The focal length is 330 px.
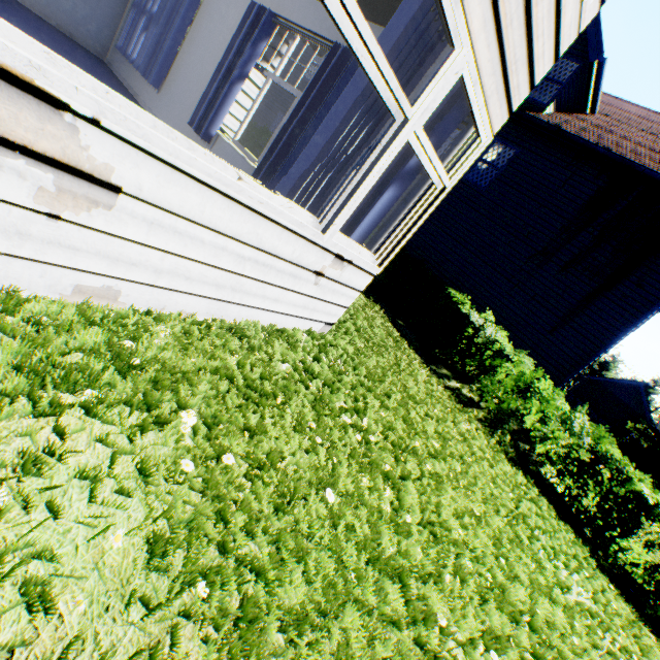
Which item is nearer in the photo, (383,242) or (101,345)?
(101,345)

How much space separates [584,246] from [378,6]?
9.20 metres

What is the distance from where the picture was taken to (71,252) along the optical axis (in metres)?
1.63

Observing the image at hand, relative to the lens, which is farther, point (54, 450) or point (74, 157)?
point (74, 157)

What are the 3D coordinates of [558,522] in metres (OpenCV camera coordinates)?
(3.62, 3.05, 5.23)

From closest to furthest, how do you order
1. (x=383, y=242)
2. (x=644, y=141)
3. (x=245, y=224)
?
(x=245, y=224) < (x=383, y=242) < (x=644, y=141)

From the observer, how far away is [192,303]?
232 centimetres

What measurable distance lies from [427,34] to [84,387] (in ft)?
10.4

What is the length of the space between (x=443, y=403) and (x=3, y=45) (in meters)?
5.99

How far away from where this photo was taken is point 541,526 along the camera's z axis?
4562 mm

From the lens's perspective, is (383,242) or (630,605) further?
(630,605)

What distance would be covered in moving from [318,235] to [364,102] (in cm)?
103

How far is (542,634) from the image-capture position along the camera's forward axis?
8.87 feet

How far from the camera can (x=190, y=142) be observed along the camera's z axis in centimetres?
164

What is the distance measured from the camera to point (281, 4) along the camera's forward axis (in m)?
5.35

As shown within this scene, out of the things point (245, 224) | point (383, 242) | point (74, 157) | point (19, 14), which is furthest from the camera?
point (19, 14)

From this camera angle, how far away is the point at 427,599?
7.13 ft

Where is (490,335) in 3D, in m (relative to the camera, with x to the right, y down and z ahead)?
(3.58, 0.13, 7.37)

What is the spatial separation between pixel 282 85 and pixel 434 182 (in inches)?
151

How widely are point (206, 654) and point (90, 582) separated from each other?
19.7 inches

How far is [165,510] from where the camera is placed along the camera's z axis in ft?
4.48

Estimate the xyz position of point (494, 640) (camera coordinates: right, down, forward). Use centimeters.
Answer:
(113, 214, 227)

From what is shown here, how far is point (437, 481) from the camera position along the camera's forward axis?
3297mm
